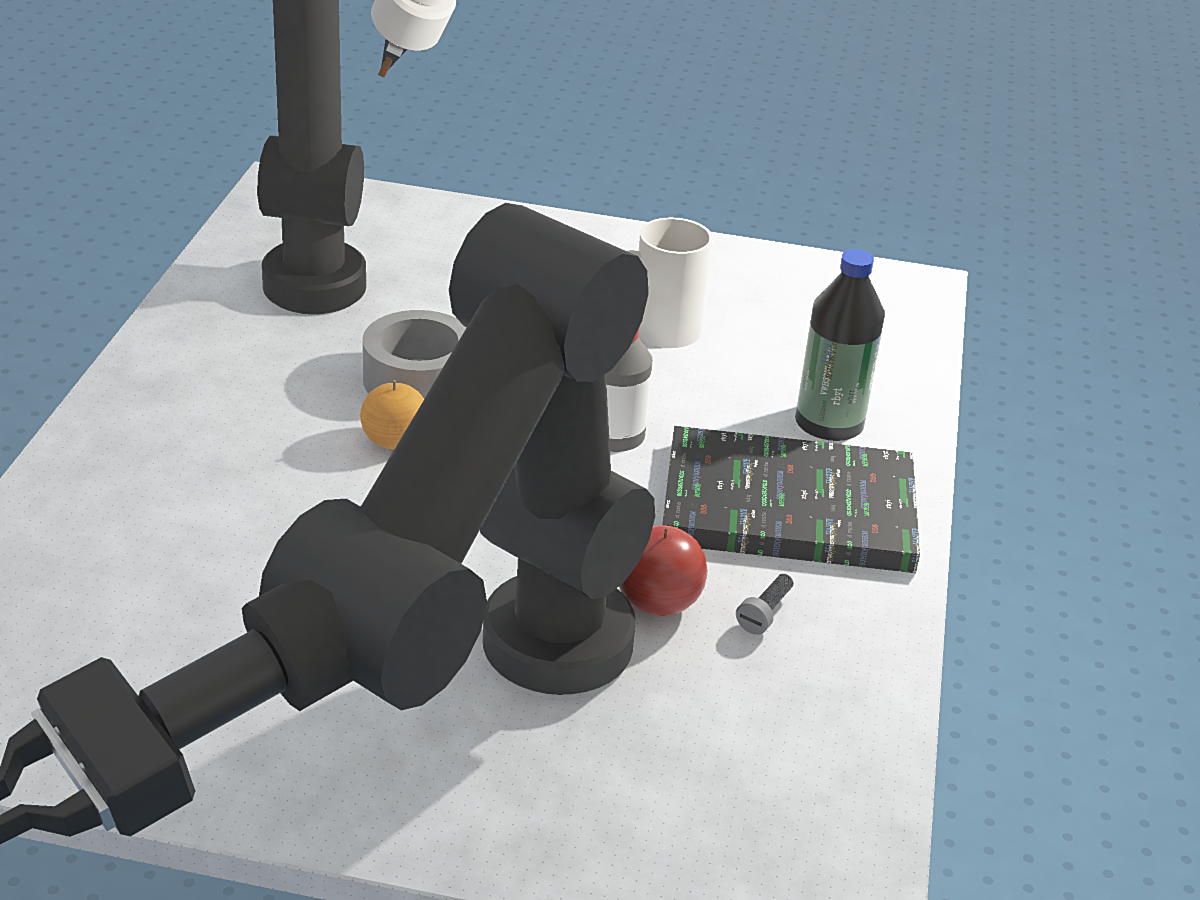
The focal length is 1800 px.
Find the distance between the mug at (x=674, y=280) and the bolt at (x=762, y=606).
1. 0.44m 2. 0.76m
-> 1
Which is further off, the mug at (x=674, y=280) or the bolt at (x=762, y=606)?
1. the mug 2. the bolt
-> 1
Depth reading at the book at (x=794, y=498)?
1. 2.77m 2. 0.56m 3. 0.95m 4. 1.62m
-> 4
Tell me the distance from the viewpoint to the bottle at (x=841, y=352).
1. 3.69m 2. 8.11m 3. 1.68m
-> 3
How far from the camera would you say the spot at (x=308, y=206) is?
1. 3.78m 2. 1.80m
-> 2
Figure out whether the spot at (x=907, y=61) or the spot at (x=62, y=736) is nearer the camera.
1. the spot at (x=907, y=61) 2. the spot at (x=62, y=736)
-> 2
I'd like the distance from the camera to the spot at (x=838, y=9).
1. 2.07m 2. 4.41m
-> 2
